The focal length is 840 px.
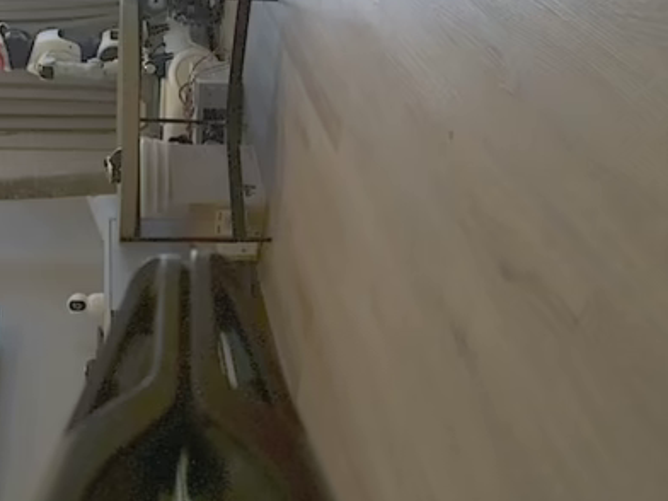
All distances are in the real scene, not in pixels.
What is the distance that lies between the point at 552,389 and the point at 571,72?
355 mm

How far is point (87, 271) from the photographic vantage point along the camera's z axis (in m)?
3.07

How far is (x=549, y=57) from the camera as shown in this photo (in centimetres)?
98.2

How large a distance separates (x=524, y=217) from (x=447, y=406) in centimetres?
39.0

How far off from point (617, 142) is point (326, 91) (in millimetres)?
1159

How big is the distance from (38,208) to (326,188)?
5.765 ft

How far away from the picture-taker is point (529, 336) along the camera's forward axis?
1.07 meters

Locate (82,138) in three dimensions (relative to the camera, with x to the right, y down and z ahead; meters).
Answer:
(-1.178, -0.515, 3.837)

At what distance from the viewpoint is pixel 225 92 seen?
115.24 inches

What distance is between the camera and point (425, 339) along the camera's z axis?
141.4cm

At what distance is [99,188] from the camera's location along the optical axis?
317.5 cm

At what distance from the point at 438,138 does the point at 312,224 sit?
2.806 ft

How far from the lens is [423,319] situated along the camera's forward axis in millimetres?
1424

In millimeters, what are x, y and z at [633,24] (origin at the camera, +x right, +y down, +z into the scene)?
(274, -212, 827)

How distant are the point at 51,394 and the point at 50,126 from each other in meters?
1.60

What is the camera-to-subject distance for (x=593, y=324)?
934 mm

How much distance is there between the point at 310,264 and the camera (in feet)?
7.17

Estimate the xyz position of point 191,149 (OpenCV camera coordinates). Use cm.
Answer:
(-44.7, -31.6, 262.9)
